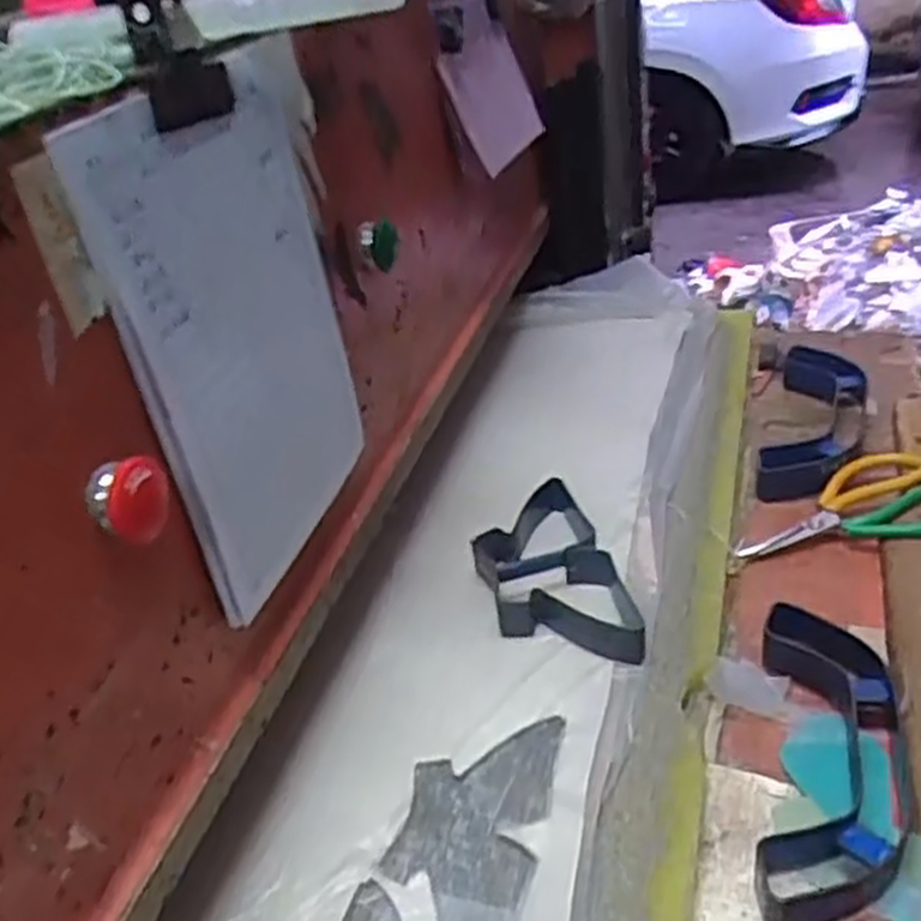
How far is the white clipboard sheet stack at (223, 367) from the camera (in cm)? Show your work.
Endpoints: (64, 125), (253, 620)
Real size: about 30.0 cm
Size in the image = sqrt((253 - 64)^2 + (620 - 125)^2) = 530 px
Focal length: about 920 px
Distance from the camera = focal length * real size / size in the image = 920 * 30.0 / 530 = 52.1 cm
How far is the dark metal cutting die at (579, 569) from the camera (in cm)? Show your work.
Endpoints: (546, 481), (639, 664)
Real size: about 15.8 cm
Size in the image = sqrt((639 - 546)^2 + (664 - 481)^2) = 205 px
Distance from the camera = focal length * real size / size in the image = 920 * 15.8 / 205 = 70.9 cm
